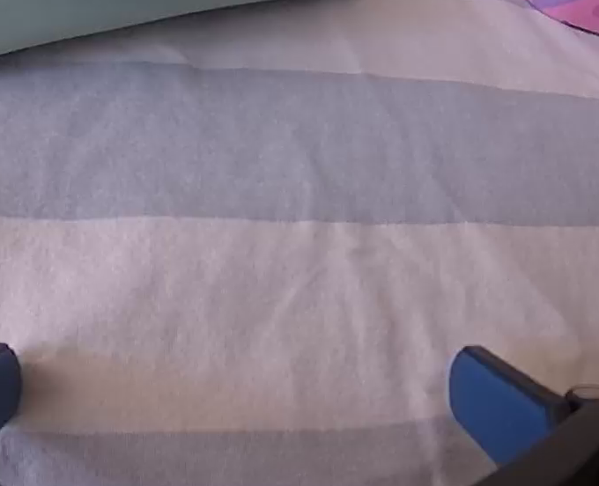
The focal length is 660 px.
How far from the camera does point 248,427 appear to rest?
15.0 cm

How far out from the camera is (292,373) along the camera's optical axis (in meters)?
0.160

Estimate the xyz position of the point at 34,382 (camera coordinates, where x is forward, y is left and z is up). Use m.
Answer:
(0.143, 0.061, -0.034)

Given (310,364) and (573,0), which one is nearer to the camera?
(310,364)

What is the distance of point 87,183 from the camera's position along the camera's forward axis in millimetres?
176

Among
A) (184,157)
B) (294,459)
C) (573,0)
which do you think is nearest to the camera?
(294,459)

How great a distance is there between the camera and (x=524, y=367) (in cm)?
17.5

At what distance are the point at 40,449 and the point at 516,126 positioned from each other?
190 mm

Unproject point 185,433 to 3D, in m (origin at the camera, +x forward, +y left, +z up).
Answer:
(0.145, 0.025, -0.044)

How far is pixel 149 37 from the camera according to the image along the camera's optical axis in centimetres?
21.3

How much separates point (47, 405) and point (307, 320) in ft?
0.224

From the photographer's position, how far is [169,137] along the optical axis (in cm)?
19.1

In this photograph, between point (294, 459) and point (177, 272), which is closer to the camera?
point (294, 459)

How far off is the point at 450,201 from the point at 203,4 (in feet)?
0.345

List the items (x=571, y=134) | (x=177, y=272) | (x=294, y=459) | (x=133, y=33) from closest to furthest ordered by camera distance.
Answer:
(x=294, y=459) < (x=177, y=272) < (x=133, y=33) < (x=571, y=134)

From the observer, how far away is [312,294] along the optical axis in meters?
0.174

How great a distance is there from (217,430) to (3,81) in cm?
12.7

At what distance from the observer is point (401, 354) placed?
169 mm

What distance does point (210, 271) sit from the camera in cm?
17.0

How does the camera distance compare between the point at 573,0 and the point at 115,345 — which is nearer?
the point at 115,345

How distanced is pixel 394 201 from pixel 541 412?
0.103 m

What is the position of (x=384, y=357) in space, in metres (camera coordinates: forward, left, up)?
(0.168, -0.022, -0.030)

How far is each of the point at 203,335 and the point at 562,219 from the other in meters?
0.127
